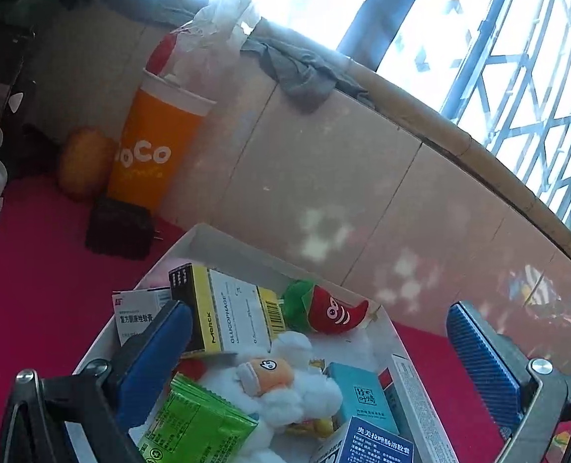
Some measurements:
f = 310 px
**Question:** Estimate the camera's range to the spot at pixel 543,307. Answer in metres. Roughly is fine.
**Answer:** Close to 0.47 m.

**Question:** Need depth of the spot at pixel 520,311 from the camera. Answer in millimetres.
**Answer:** That's 468 mm.

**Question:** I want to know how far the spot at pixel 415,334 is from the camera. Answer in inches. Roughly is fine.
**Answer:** 17 in or so.

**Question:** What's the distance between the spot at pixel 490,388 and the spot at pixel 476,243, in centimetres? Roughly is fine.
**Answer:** About 42 cm, straight-line.

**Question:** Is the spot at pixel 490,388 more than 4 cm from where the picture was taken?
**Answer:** Yes

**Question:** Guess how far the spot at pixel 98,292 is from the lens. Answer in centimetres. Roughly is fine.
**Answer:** Around 22 cm.

